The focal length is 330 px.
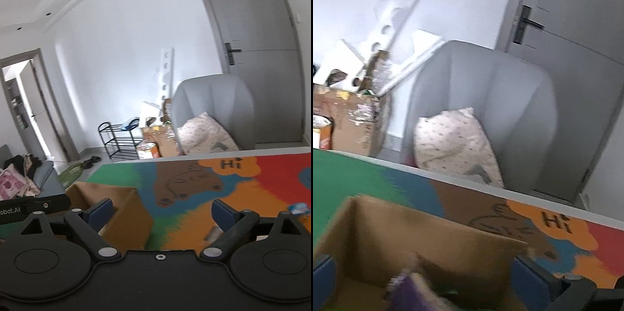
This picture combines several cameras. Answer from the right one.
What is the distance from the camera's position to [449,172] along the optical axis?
966 mm

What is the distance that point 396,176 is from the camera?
0.498m

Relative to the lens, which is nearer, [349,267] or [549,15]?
[349,267]

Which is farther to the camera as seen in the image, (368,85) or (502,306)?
(368,85)

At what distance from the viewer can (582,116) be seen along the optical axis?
2008mm

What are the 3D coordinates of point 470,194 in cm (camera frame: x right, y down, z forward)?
(0.3, 6.1, 51.5)

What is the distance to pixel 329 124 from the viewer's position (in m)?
1.664

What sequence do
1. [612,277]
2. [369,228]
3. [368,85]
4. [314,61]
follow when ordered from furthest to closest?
[314,61] > [368,85] > [612,277] > [369,228]

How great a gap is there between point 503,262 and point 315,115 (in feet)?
5.623

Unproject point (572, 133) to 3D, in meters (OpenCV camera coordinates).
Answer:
(0.692, -0.154, 2.058)

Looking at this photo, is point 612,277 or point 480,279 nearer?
point 480,279

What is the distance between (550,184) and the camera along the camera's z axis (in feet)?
7.280

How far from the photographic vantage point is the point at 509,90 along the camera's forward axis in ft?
3.501

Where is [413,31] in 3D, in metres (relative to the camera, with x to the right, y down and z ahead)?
(-0.310, -0.747, 1.824)

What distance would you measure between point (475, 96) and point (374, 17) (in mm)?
1121

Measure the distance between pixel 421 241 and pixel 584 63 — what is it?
1.895 m

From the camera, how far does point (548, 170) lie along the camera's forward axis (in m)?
2.179

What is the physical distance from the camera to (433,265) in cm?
27.2

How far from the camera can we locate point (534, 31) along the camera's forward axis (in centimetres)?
180.8

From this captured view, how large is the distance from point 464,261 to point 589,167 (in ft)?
6.767

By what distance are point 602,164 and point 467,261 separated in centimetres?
197.0

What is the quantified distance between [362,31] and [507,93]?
47.77 inches

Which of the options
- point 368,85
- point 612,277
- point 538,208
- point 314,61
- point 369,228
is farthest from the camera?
point 314,61
